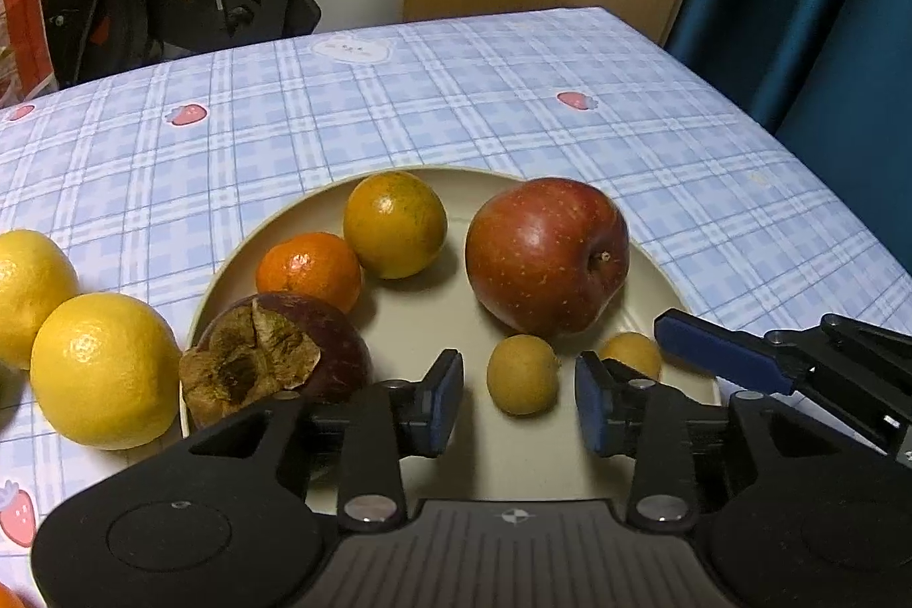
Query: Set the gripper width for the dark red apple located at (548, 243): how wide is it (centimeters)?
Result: ~6.1 centimeters
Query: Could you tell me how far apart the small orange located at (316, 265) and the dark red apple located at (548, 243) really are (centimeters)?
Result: ~7.9 centimeters
